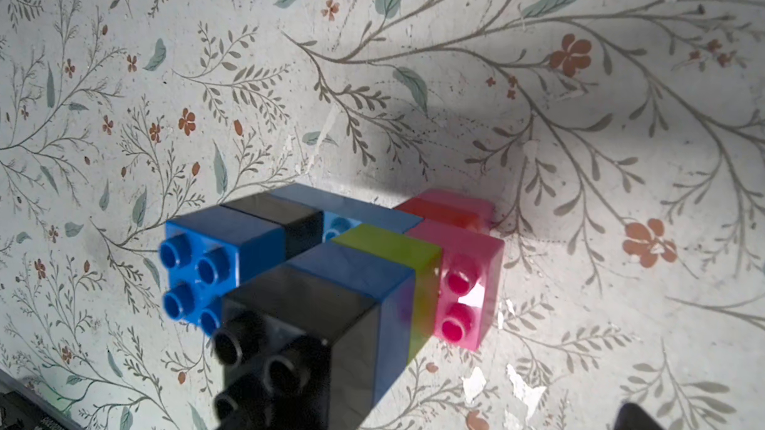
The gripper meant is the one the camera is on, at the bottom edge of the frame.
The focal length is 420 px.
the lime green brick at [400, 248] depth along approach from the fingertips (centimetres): 4.7
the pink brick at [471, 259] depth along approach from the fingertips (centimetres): 4.9
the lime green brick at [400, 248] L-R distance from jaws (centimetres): left 1.5
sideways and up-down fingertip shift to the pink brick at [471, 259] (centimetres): right 0.8, up 0.7
